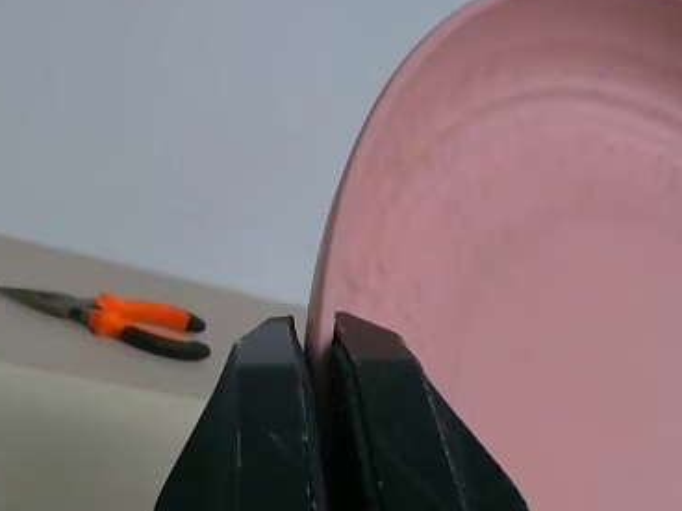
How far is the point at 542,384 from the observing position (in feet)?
0.475

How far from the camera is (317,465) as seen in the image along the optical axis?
0.067 metres

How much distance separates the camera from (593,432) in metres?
0.147

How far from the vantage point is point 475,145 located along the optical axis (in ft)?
0.512

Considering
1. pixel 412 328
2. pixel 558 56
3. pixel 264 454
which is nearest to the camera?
pixel 264 454

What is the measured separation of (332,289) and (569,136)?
0.094 metres

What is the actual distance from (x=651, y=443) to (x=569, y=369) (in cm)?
2.3

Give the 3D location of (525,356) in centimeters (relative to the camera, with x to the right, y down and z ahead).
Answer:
(3.5, 1.9, 14.5)

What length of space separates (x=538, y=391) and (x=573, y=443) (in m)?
0.012

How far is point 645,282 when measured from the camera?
0.572ft

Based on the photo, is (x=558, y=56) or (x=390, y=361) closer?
(x=390, y=361)

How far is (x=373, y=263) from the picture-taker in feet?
0.425

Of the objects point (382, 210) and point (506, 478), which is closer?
point (506, 478)

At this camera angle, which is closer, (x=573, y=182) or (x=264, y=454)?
(x=264, y=454)

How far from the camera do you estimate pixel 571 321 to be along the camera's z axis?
156 mm

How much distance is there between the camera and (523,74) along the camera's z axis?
6.52 inches

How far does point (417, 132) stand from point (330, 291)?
0.053 meters

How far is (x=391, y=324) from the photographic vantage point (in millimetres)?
128

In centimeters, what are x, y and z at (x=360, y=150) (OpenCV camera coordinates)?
(0.3, -1.8, 13.1)

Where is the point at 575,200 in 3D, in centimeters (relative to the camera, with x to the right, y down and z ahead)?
(5.1, -1.2, 17.1)

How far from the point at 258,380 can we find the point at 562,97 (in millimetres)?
125

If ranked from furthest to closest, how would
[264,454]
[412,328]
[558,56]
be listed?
[558,56]
[412,328]
[264,454]

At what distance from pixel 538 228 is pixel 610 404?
3.8 cm
